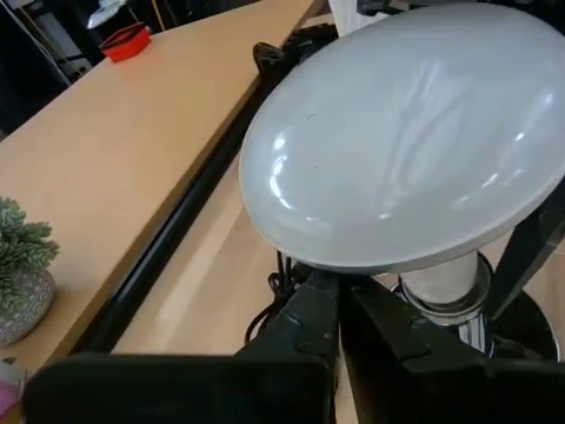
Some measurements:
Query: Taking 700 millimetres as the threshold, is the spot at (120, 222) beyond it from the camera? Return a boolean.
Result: False
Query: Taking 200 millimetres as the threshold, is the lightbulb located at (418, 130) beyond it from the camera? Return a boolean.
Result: False
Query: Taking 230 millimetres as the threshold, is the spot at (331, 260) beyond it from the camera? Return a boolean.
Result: False
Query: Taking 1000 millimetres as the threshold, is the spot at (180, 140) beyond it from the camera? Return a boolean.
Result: False
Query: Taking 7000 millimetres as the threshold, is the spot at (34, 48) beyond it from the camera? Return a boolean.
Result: False
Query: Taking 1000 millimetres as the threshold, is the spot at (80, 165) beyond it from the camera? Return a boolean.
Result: False
